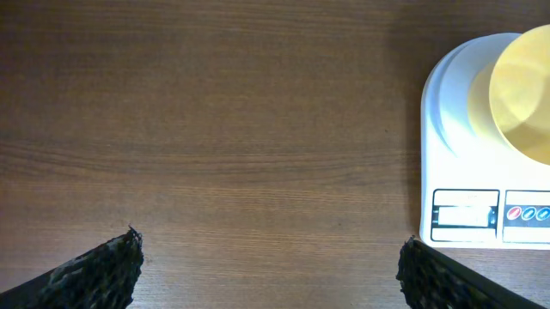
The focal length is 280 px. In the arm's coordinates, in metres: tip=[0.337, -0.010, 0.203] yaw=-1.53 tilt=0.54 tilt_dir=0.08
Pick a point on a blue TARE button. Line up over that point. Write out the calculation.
Blue TARE button: at (528, 215)
Spot straight below the gripper: (278, 201)
Offset right in the image ≈ 0.258 m
Offset up in the image ≈ -0.011 m
Image right, in the arm's axes = (cos(yaw), sin(yaw)) = (cos(-1.53), sin(-1.53)) = (0.041, -0.999)
Image up, in the arm's axes = (-sin(yaw), cos(yaw)) = (0.999, 0.041)
Move = offset right × image right + offset up × image up = 0.258 × (0.041, -0.999) + (-0.011) × (0.999, 0.041) = (0.000, -0.258) m
New position = tip + move = (0.337, -0.010) + (0.000, -0.258) = (0.337, -0.268) m
Length of the move = √(0.000² + (-0.258)²) = 0.258 m
Already lined up (within 0.02 m)? 0.258 ≥ 0.02, so no
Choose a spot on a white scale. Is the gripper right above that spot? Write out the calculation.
White scale: at (485, 184)
Spot straight below the gripper: (278, 201)
Offset right in the image ≈ 0.213 m
Offset up in the image ≈ 0.020 m
Image right, in the arm's axes = (cos(yaw), sin(yaw)) = (cos(-1.53), sin(-1.53)) = (0.041, -0.999)
Image up, in the arm's axes = (-sin(yaw), cos(yaw)) = (0.999, 0.041)
Move = offset right × image right + offset up × image up = 0.213 × (0.041, -0.999) + 0.020 × (0.999, 0.041) = (0.029, -0.212) m
New position = tip + move = (0.337, -0.010) + (0.029, -0.212) = (0.366, -0.222) m
Length of the move = √(0.029² + (-0.212)²) = 0.214 m
Lined up (within 0.02 m)? 0.214 ≥ 0.02, so no
